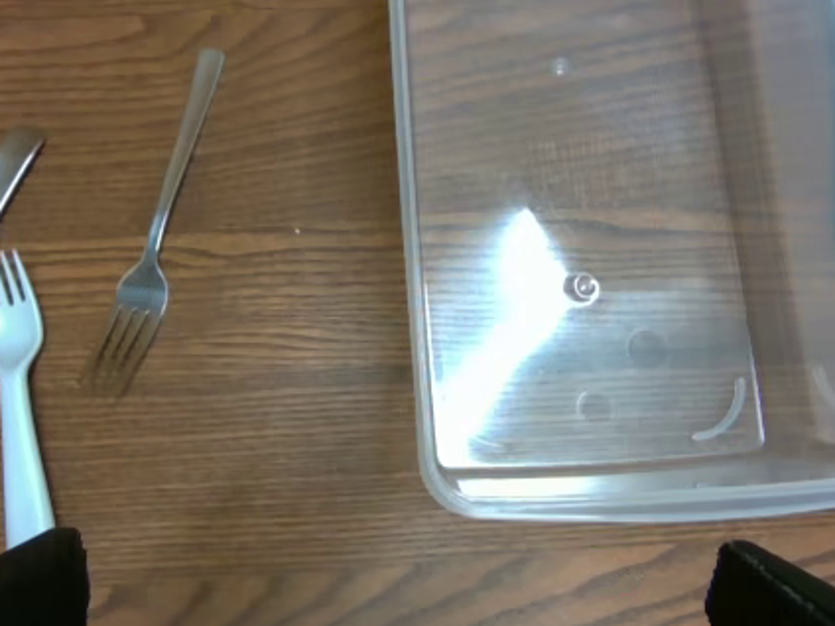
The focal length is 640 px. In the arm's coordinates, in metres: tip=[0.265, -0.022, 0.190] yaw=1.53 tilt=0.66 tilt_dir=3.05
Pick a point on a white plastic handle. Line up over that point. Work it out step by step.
White plastic handle: at (30, 512)
Spot straight below the gripper: (378, 499)
Offset right in the image ≈ -0.152 m
Offset up in the image ≈ -0.008 m
Image right, in the arm's axes = (cos(yaw), sin(yaw)) = (cos(1.53), sin(1.53)) = (0.041, 0.999)
Image up, in the arm's axes = (-sin(yaw), cos(yaw)) = (-0.999, 0.041)
Move = offset right × image right + offset up × image up = -0.152 × (0.041, 0.999) + (-0.008) × (-0.999, 0.041) = (0.002, -0.152) m
Goal = tip + move = (0.265, -0.022) + (0.002, -0.152) = (0.267, -0.174) m
Length of the move = √(0.002² + (-0.152)²) = 0.152 m
Already lined up (within 0.02 m)? 0.152 ≥ 0.02, so no
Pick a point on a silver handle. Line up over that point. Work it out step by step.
Silver handle: at (20, 146)
Spot straight below the gripper: (378, 499)
Offset right in the image ≈ -0.180 m
Offset up in the image ≈ 0.166 m
Image right, in the arm's axes = (cos(yaw), sin(yaw)) = (cos(1.53), sin(1.53)) = (0.041, 0.999)
Image up, in the arm's axes = (-sin(yaw), cos(yaw)) = (-0.999, 0.041)
Move = offset right × image right + offset up × image up = -0.180 × (0.041, 0.999) + 0.166 × (-0.999, 0.041) = (-0.173, -0.173) m
Goal = tip + move = (0.265, -0.022) + (-0.173, -0.173) = (0.092, -0.195) m
Length of the move = √((-0.173)² + (-0.173)²) = 0.245 m
Already lined up (within 0.02 m)? 0.245 ≥ 0.02, so no
